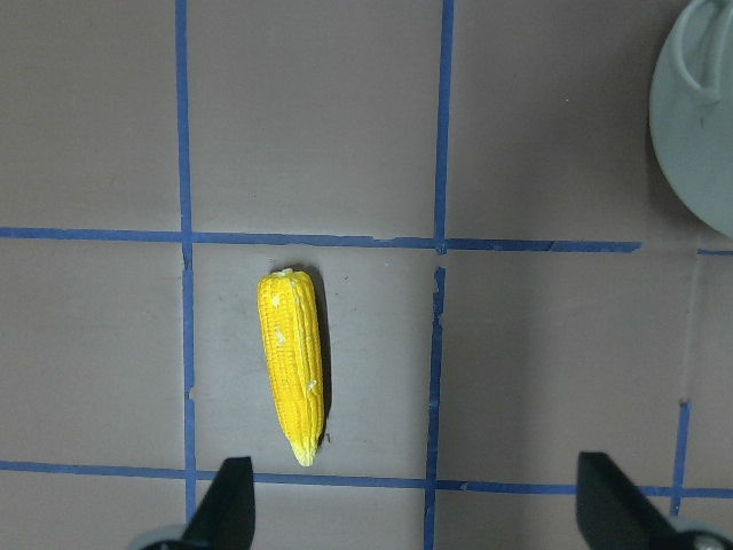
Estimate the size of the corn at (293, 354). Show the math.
Actual size ≈ 17.9 cm
Endpoints: (282, 270), (308, 465)
Size in the image = √((308 - 282)² + (465 - 270)²) = 197 px
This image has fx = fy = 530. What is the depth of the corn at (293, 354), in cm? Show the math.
Depth = focal length × actual size / size in the image = 530 × 17.9 / 197 = 48.2 cm
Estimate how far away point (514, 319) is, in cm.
48.3
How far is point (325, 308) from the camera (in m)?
0.49
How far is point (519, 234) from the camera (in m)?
0.47
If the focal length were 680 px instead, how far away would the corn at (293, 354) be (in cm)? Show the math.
Depth = focal length × actual size / size in the image = 680 × 17.9 / 197 = 61.8 cm
